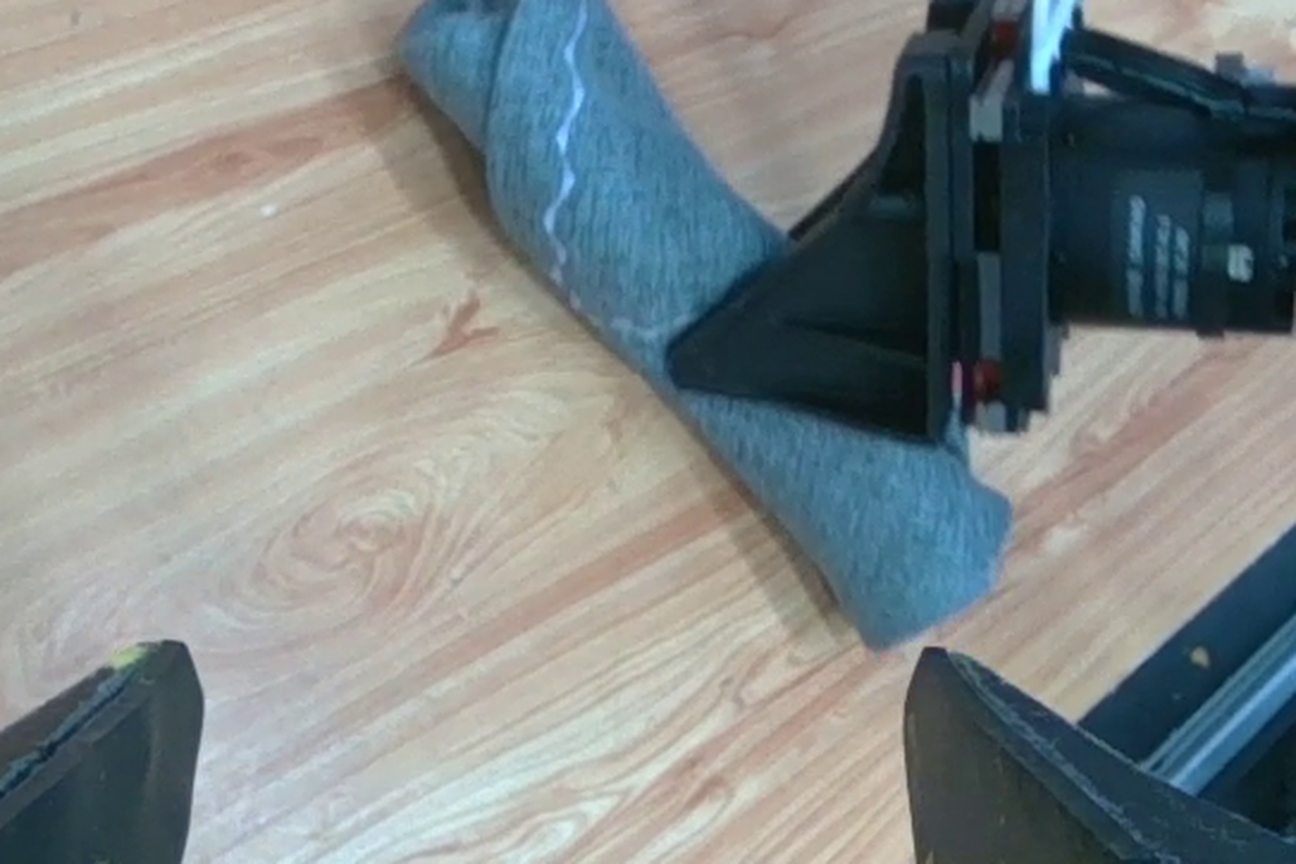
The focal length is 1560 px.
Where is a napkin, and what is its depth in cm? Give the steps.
Pixel: (607, 204)
Opposite edges: (624, 360), (784, 235)
Span in the image = √((784 − 624)² + (360 − 235)²) = 203 px
Actual span ≈ 5.5 cm
Depth = focal length × actual span / span in the image = 1560 × 5.5 / 203 = 42.3 cm
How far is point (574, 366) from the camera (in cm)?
43.6
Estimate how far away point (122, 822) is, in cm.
12.2
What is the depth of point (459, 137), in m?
0.430
